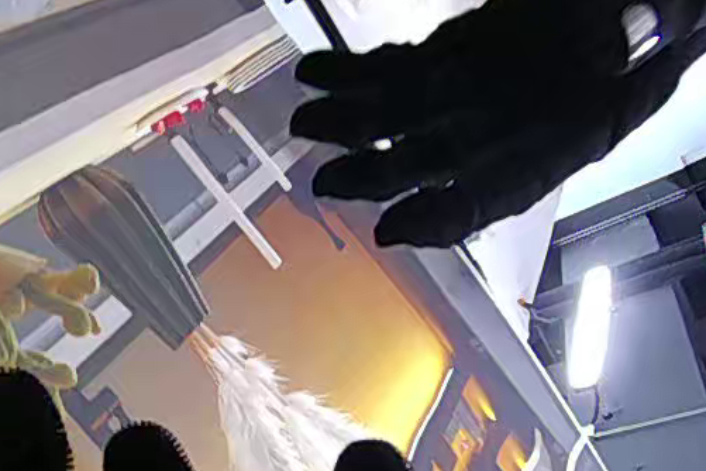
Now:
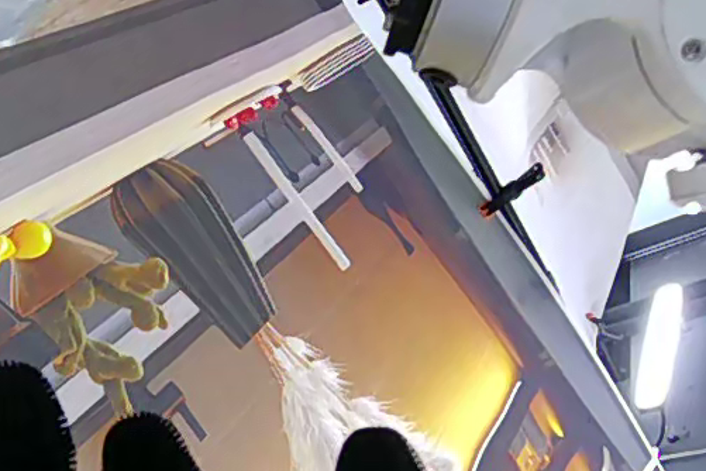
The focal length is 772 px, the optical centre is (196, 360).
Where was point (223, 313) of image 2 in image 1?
[156, 316]
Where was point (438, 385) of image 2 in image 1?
[373, 376]
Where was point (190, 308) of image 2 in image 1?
[123, 312]
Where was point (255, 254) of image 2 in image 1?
[186, 256]
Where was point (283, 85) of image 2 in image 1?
[210, 87]
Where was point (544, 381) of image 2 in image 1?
[476, 367]
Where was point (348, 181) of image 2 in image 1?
[277, 180]
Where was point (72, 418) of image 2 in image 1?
hidden
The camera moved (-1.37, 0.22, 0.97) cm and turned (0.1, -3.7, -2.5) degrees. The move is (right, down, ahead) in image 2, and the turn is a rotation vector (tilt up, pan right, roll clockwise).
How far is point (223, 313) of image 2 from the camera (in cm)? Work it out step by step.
Same point in image 1: (156, 316)
Lens distortion: small
Without the rotation = (156, 316) rotated by (-0.1, 3.7, 2.5) degrees = (208, 317)
Parallax in x = 208 − 223 = -15 px
Pixels from centre = 208 − 196 = 12 px
Depth = (focal length × move right − pixels from centre × move ahead) ÷ parallax = (772 × (-1.37) − 12 × 0.97) ÷ (-15) = (-1057.64 − 11.64) ÷ (-15) = -1069.28 ÷ (-15) = 71.3 cm
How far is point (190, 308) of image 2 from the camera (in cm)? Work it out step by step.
Same point in image 1: (123, 312)
Lens distortion: small
Without the rotation = (123, 312) rotated by (-0.1, 3.7, 2.5) degrees = (175, 311)
Parallax in x = 175 − 190 = -15 px
Pixels from centre = 175 − 196 = -21 px
Depth = (focal length × move right − pixels from centre × move ahead) ÷ parallax = (772 × (-1.37) − (-21) × 0.97) ÷ (-15) = (-1057.64 − (-20.37)) ÷ (-15) = -1037.27 ÷ (-15) = 69.2 cm
